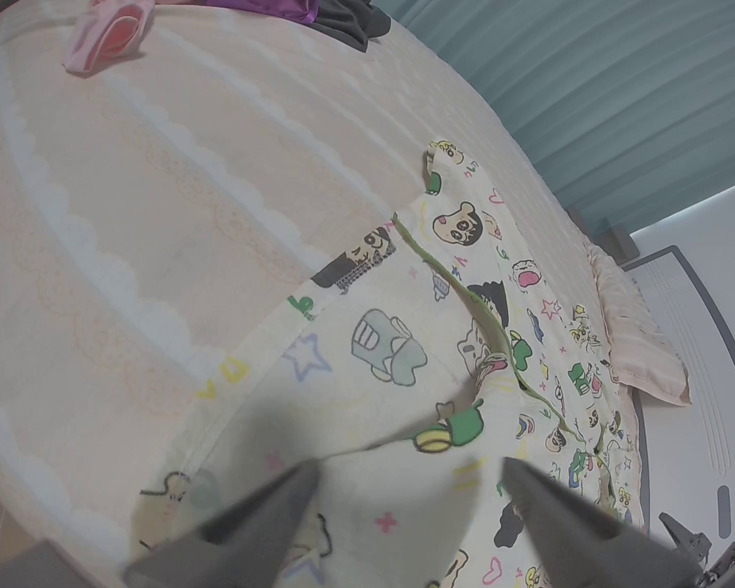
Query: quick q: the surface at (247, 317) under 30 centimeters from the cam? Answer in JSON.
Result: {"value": true}
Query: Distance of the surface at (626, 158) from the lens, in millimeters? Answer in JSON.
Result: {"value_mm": 947}
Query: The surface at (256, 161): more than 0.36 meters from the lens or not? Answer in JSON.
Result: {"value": false}
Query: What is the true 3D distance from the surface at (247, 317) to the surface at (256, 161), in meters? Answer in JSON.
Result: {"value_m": 0.099}
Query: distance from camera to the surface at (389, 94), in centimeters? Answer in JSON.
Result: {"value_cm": 32.0}
